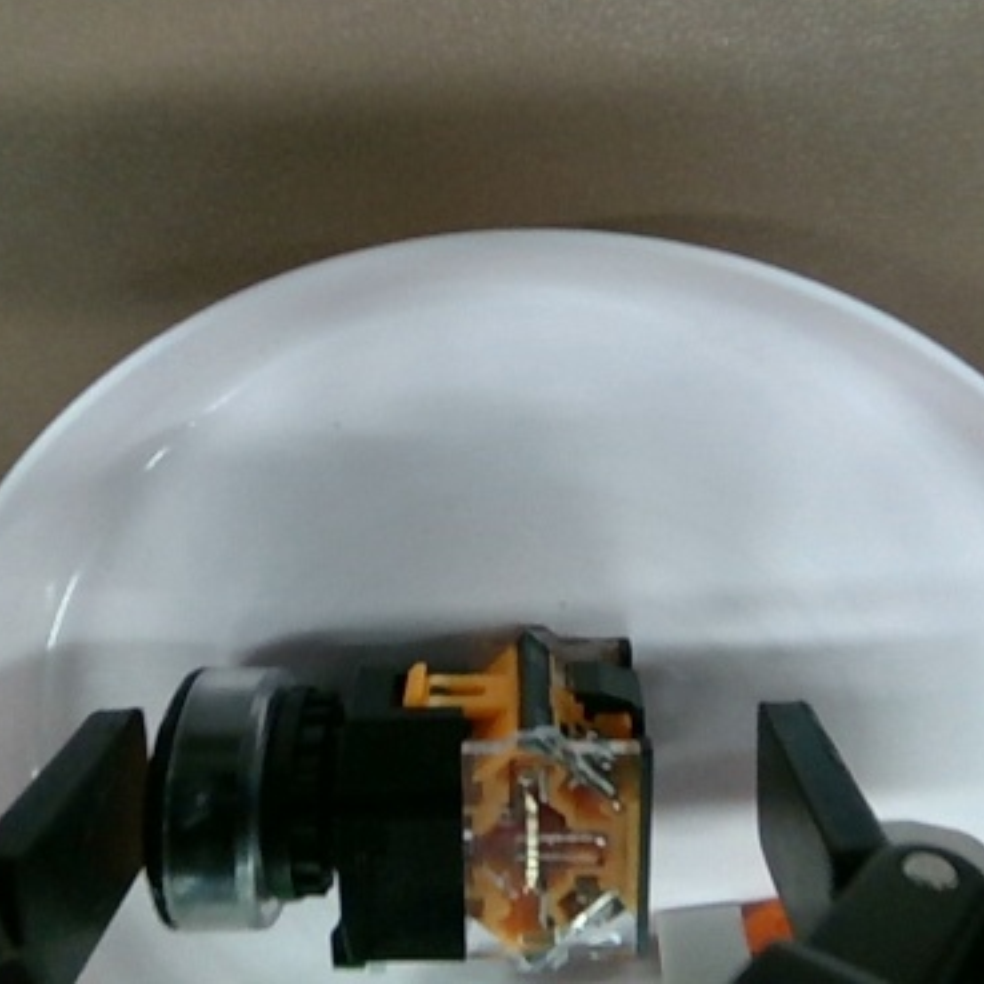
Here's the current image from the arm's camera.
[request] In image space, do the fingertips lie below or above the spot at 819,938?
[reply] Above.
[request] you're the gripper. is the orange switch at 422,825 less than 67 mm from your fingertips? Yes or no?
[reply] Yes.
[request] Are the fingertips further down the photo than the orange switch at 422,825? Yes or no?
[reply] No.
